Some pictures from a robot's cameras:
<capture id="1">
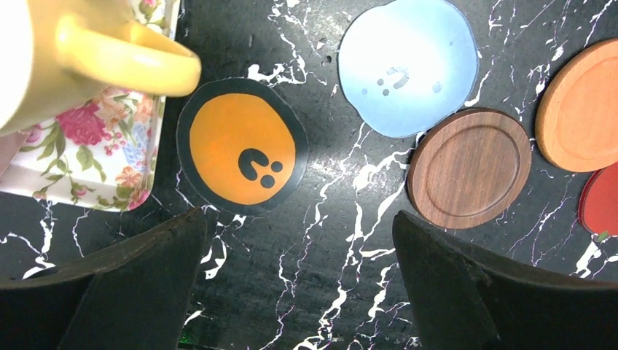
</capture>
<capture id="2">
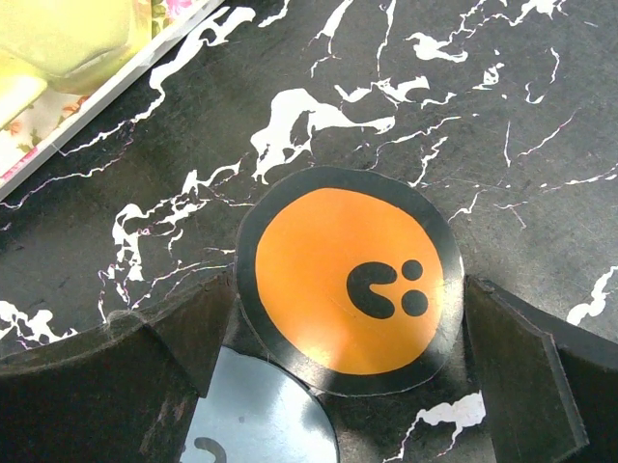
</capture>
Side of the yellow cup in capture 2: left.
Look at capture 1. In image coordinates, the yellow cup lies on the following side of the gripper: left.
